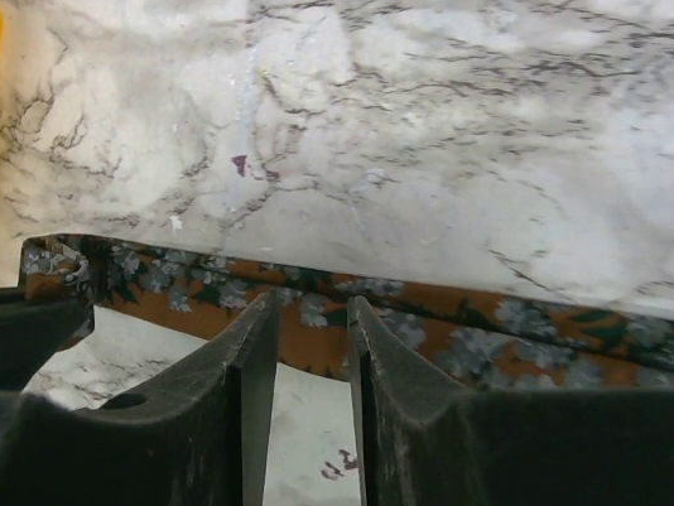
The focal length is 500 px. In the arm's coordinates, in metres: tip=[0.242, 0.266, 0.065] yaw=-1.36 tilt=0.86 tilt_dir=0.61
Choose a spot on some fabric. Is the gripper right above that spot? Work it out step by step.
Fabric: pixel (496, 341)
Spot straight below the gripper: (364, 284)
Offset right in the picture ≈ 0.049 m
Offset up in the picture ≈ -0.017 m
Picture right, in the arm's axes = (cos(yaw), sin(yaw)) = (cos(-1.36), sin(-1.36)) = (0.209, -0.978)
Picture up, in the arm's axes = (-sin(yaw), cos(yaw)) = (0.978, 0.209)
Move = offset right · picture right + offset up · picture up = 0.049 · (0.209, -0.978) + (-0.017) · (0.978, 0.209) = (-0.006, -0.051) m
Goal = tip + move = (0.242, 0.266) + (-0.006, -0.051) = (0.236, 0.215) m
Distance to move = √((-0.006)² + (-0.051)²) = 0.051 m
Lined up (within 0.02 m)? 0.051 ≥ 0.02, so no
